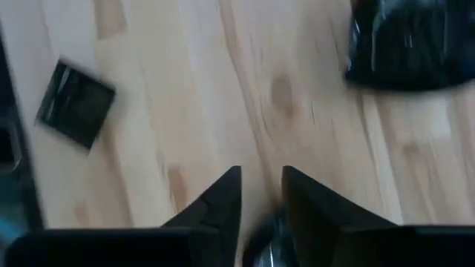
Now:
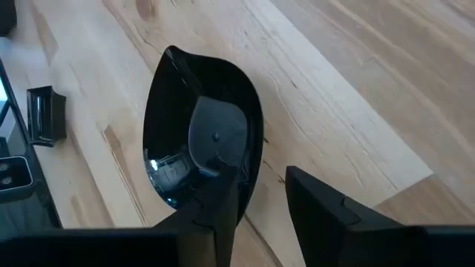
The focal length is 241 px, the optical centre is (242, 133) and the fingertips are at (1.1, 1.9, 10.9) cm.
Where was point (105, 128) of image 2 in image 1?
[170, 166]
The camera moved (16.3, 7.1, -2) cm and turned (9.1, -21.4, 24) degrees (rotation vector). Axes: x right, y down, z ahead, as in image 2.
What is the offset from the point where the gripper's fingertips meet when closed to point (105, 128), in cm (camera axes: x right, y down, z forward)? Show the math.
Same point in image 1: (170, 166)
Lens distortion: small
Without the rotation = (170, 166) rotated by (-9.1, 21.4, -24) degrees = (287, 212)
Parallax in x = 287 − 105 = 182 px
Pixels from centre = 287 − 242 = 45 px
Depth = (focal length × move right − pixels from centre × move ahead) ÷ parallax = (241 × 16.3 − 45 × (-2)) ÷ 182 = (3928.3 − (-90)) ÷ 182 = 4018.3 ÷ 182 = 22.1 cm
Right of the camera = (x − centre x) × depth ÷ focal length = (105 − 242) × 22.1 ÷ 241 = -12.6 cm
Down from the camera = (y − centre y) × depth ÷ focal length = (128 − 133) × 22.1 ÷ 241 = -0.5 cm
Offset = (right, down, depth) − fingertips = (-12.6, -0.5, 22.1) − (1.1, 1.9, 10.9) = (-13.7, -2.4, 11.2) cm
Would the fingertips close on that exact spot? no
